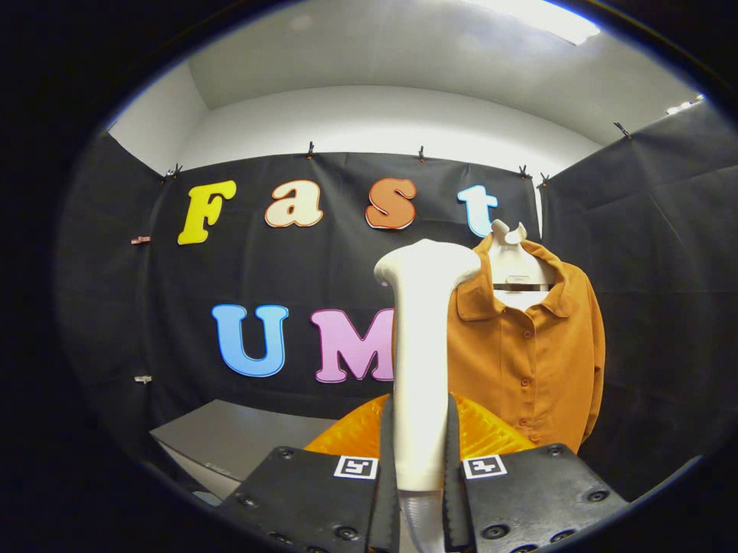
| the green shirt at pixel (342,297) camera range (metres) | not found |
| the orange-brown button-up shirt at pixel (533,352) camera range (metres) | 0.327 |
